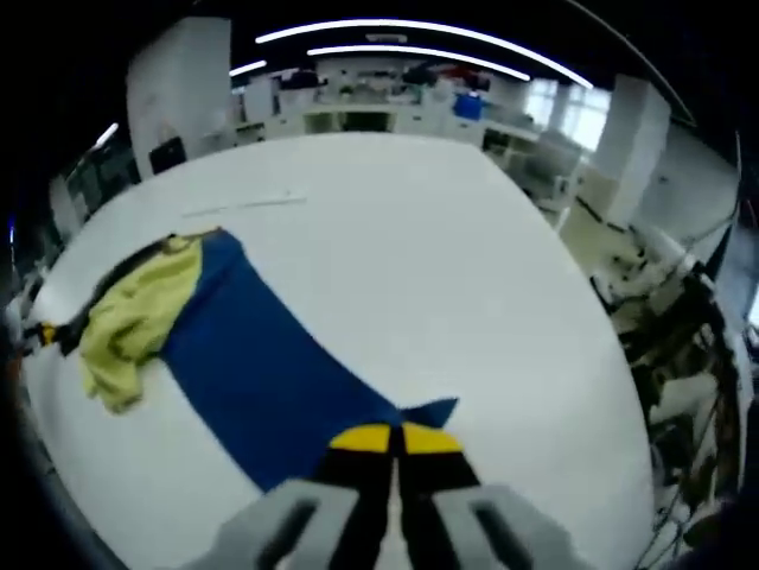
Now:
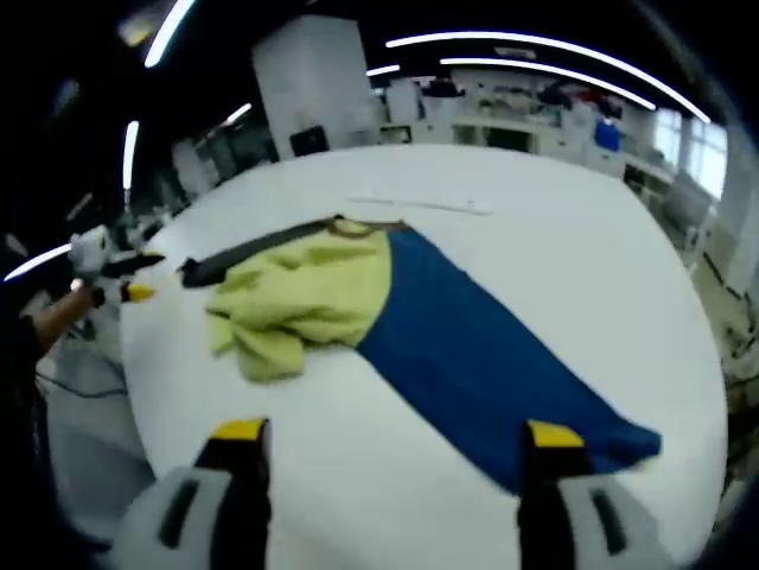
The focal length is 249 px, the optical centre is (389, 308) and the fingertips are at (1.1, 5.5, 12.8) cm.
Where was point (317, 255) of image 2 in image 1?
[148, 279]
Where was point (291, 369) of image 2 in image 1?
[133, 394]
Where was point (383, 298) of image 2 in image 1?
[183, 306]
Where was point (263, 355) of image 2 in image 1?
[114, 387]
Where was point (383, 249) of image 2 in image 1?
[195, 260]
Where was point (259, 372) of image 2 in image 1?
[114, 403]
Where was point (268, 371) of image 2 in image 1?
[118, 400]
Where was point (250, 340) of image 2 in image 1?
[104, 375]
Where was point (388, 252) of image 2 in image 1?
[199, 262]
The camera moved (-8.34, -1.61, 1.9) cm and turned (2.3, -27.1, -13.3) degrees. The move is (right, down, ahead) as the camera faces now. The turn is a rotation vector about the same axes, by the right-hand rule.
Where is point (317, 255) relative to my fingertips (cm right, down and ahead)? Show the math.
Same point in image 1: (148, 279)
Lens distortion: too large to triangulate
Estimated depth ≈ 32.3 cm
Right of the camera ≈ -9.9 cm
Down from the camera ≈ -7.1 cm
From the fingertips = (right, down, depth) - fingertips = (-9.9, -7.1, 32.3) - (1.1, 5.5, 12.8) = (-11.0, -12.6, 19.5) cm
If I closed now, would that point be between the fingertips? no
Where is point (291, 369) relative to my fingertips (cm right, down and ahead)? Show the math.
Same point in image 1: (133, 394)
Lens distortion: large, but it mostly cancels out here
With the camera's turn undone = (133, 394) rotated by (-2.3, 27.1, 13.3) degrees = (294, 346)
Shift in y = 346 - 369 = -23 px
Pixels from centre = 346 - 308 = 38 px
Depth = (focal length * move down - pixels from centre * move ahead) / shift = (249 * (-1.61) - 38 * 1.9) / (-23) = (-400.89 - 72.2) / (-23) = -473.09 / (-23) = 20.6 cm
Right of the camera ≈ -8.9 cm
Down from the camera ≈ 5.5 cm
From the fingertips = (right, down, depth) - fingertips = (-8.9, 5.5, 20.6) - (1.1, 5.5, 12.8) = (-10.0, 0.0, 7.8) cm
If I closed now, would that point be between the fingertips? no
